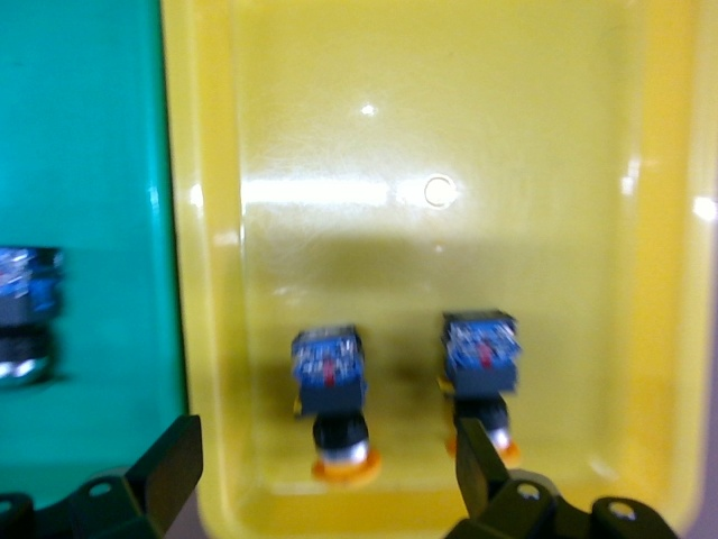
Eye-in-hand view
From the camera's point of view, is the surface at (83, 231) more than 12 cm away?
yes
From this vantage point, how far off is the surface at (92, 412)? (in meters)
I'd say 0.249 m.
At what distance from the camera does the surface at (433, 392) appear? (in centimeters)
It's about 24.7 cm away.
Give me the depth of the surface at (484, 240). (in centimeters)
23.8 cm from the camera.
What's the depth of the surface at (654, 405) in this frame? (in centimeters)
23.6 cm from the camera.
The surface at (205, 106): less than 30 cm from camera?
yes
